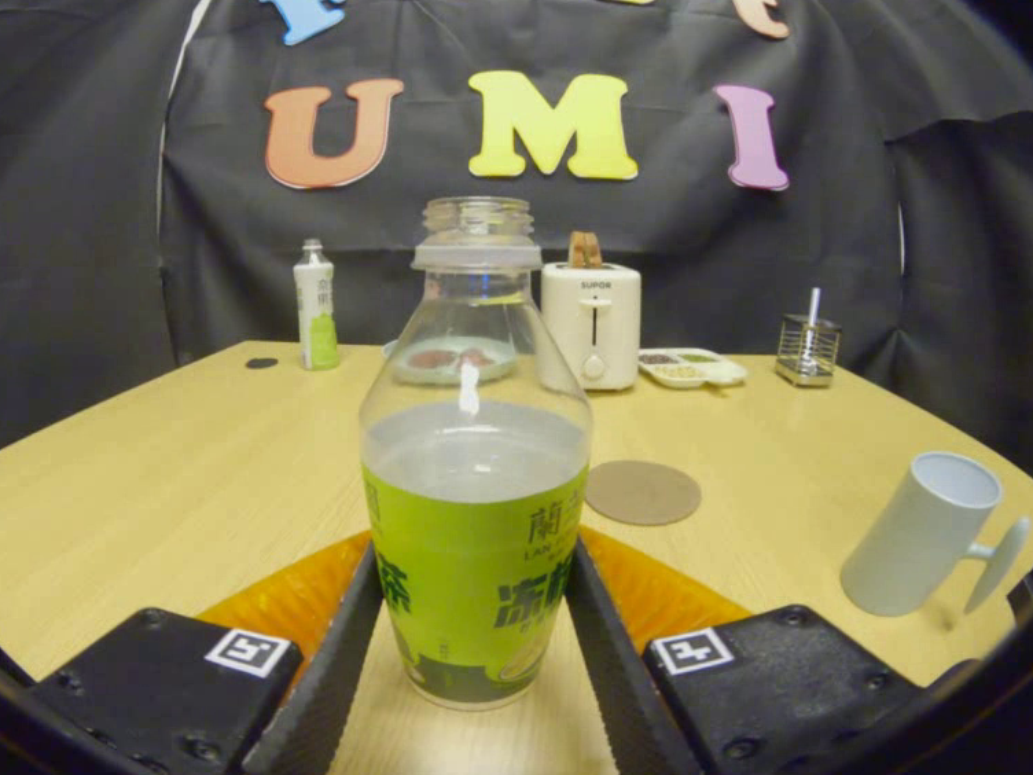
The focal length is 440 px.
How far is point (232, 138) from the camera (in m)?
0.741
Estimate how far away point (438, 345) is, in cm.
10.4
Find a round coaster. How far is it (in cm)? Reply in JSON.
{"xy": [642, 492], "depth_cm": 28.8}
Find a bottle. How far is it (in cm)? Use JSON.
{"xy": [477, 410], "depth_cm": 9.8}
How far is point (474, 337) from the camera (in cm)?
10.3
